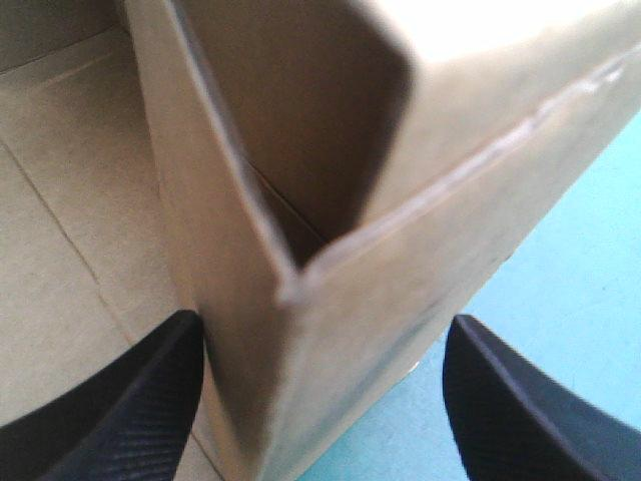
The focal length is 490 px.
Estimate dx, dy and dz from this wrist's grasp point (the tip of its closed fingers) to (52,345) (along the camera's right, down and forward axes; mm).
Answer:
(-120, 25, 100)

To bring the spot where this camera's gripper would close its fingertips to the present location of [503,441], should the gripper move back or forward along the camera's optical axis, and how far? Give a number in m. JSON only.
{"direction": "back", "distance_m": 0.034}

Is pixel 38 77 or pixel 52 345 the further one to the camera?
pixel 38 77

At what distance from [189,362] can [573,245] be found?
0.23m

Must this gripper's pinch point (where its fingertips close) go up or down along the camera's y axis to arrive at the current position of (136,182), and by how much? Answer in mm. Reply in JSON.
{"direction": "up", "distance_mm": 51}

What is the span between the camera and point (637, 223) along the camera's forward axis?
0.28m

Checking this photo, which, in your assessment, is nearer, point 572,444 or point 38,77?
point 572,444

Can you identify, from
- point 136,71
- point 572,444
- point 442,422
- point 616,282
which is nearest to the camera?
point 572,444

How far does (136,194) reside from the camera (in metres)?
0.26

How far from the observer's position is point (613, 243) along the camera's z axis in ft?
0.89

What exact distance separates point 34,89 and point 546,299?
30.6cm

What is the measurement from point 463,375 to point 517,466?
0.086 ft

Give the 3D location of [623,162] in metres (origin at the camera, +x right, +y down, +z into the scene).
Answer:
(0.181, -0.033, 0.298)

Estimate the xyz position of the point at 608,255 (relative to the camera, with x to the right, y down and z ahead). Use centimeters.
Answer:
(15.4, 2.0, 26.7)

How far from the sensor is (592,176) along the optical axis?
0.29 meters

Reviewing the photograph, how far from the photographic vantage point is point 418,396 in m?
0.22

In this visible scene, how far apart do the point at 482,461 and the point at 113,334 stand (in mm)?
180

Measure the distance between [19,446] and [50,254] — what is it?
201 mm

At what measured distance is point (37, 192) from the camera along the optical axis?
0.26m

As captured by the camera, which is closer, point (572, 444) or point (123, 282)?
point (572, 444)

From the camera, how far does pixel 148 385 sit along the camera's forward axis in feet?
0.28

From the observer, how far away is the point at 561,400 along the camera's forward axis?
0.08 m

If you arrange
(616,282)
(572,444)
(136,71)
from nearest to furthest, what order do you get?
1. (572,444)
2. (616,282)
3. (136,71)

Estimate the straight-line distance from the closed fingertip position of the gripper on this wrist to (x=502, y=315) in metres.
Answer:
0.15

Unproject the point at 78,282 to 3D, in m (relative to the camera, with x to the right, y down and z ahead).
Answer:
(-0.115, 0.031, 0.237)

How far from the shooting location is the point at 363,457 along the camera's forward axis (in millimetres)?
210

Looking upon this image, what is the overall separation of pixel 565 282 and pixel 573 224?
0.119 ft
